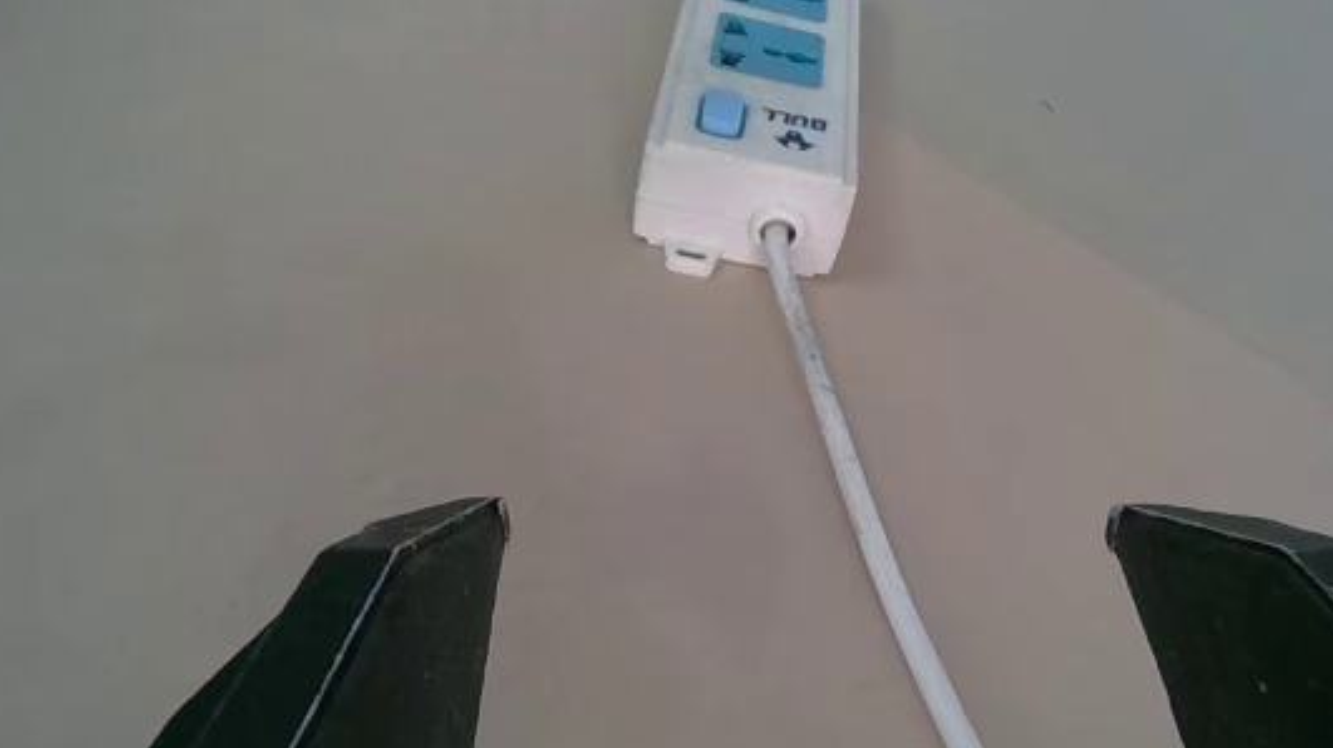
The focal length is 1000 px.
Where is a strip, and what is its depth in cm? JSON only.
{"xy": [759, 69], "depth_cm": 28.5}
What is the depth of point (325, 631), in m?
0.067
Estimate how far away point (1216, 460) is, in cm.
28.0
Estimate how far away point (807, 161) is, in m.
0.263
